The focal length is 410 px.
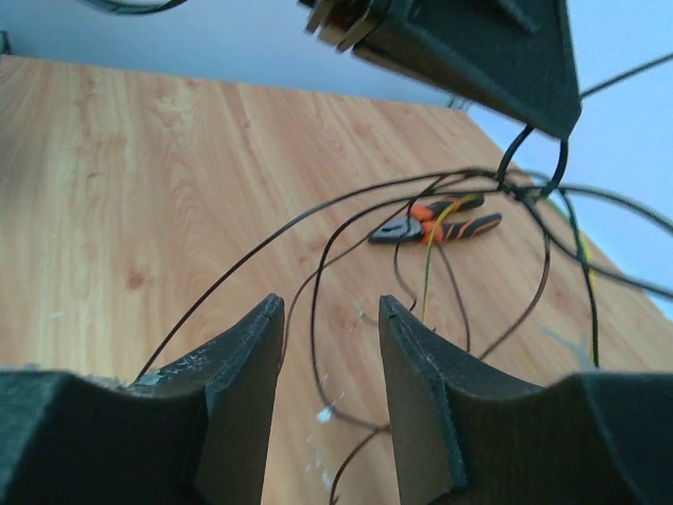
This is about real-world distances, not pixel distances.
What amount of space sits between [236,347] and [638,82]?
0.665m

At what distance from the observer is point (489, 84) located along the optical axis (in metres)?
0.124

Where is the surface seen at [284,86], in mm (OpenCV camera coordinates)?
(-78, -258, 647)

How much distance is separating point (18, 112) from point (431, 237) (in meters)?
0.440

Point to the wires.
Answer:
(323, 256)

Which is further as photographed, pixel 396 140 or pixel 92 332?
pixel 396 140

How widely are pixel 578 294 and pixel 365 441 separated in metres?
0.344

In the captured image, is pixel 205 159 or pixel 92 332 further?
pixel 205 159

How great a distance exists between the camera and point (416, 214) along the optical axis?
0.457 m

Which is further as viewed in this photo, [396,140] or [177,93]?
[396,140]

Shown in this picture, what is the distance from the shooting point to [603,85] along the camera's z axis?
575 millimetres

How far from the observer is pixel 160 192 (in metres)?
0.387

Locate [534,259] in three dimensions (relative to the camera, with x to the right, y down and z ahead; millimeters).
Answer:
(249, 12, 503)

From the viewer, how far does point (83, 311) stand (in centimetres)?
28.3

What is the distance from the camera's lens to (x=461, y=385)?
6.9 cm

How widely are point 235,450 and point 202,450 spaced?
21 mm

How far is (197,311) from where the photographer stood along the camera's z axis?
1.019 ft

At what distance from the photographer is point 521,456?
0.150 feet
